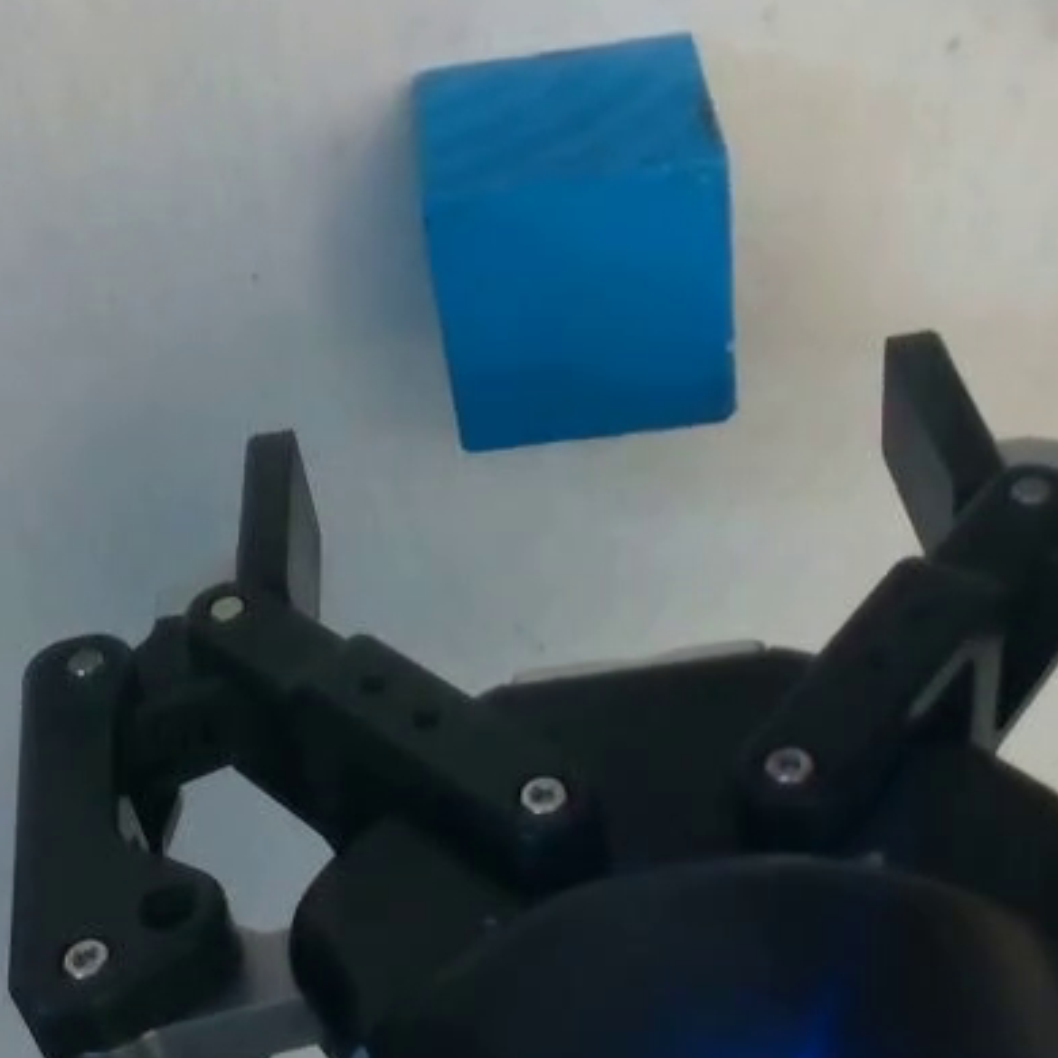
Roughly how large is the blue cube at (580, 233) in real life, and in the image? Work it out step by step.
Physical size ≈ 6.8 cm
Edge pixels: (558, 53), (606, 435)
Apparent size = √((606 - 558)² + (435 - 53)²) = 385 px
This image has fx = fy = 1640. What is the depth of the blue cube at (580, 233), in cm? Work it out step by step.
Depth = focal length × physical size / apparent size = 1640 × 6.8 / 385 = 29.0 cm
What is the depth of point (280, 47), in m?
0.298
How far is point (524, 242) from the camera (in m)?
0.270
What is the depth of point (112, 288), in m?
0.331
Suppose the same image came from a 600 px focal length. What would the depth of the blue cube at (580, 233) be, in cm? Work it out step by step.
Depth = focal length × physical size / apparent size = 600 × 6.8 / 385 = 10.6 cm
